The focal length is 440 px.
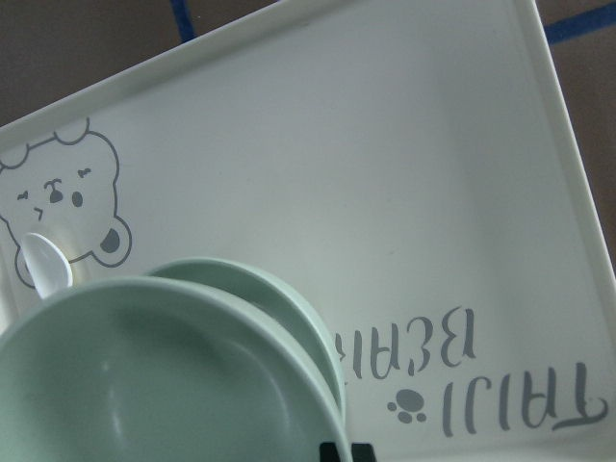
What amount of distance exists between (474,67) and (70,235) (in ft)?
0.88

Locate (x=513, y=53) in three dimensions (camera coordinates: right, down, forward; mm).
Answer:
(99, -86, 216)

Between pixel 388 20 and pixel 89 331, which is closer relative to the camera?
pixel 89 331

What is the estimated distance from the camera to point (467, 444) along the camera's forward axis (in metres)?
0.23

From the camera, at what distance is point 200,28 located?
0.871ft

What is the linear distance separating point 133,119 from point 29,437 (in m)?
0.18

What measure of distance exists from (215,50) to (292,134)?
0.07 metres

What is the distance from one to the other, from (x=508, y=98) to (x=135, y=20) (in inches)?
8.86

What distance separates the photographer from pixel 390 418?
0.24 m

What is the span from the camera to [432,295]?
0.767 feet

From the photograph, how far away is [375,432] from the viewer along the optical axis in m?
0.25

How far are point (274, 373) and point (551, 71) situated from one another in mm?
191

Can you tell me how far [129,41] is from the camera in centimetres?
28.0

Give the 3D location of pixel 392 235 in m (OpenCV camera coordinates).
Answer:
(0.044, 0.003, 0.238)

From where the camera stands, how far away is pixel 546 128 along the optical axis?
214 mm

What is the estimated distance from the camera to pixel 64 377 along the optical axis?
0.631 feet

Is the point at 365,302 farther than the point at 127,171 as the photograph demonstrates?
No

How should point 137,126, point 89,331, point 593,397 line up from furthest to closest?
point 137,126, point 593,397, point 89,331

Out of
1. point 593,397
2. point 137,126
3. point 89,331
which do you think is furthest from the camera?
point 137,126

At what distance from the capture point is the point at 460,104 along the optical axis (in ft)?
0.74

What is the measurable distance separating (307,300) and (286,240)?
37 mm

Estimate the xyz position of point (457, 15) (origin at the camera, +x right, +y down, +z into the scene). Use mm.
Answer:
(74, -107, 222)

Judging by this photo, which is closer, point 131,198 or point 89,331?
point 89,331
